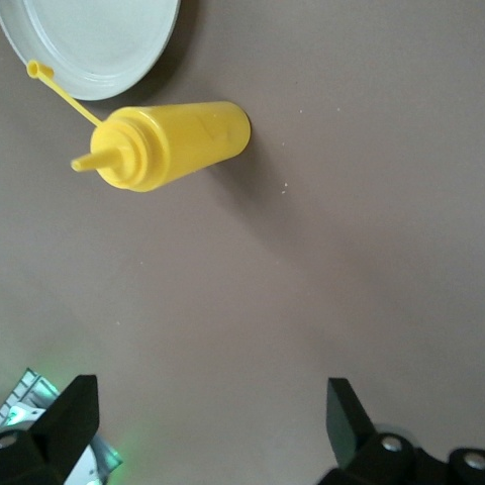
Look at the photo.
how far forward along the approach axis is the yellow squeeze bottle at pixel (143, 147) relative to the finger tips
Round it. About 6cm.
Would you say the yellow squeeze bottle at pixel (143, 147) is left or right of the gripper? Left.
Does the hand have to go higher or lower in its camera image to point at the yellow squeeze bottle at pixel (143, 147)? Up.
